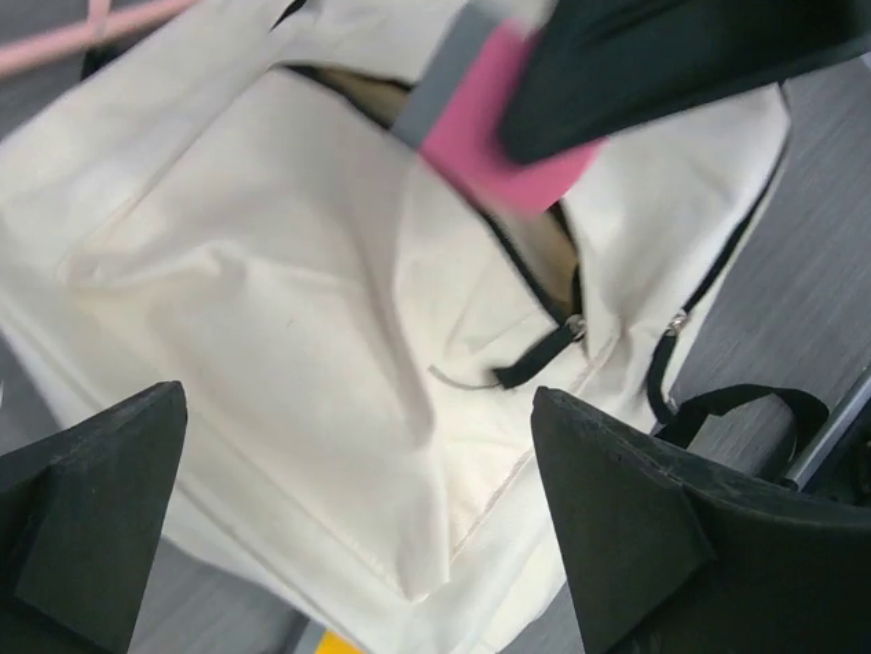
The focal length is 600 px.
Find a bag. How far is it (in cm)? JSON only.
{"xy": [211, 240], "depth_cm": 25.8}
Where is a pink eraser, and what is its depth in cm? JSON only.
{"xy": [446, 123], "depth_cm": 17.1}
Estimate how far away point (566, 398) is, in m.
0.131
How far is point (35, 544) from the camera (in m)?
0.082
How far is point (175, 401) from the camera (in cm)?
14.2
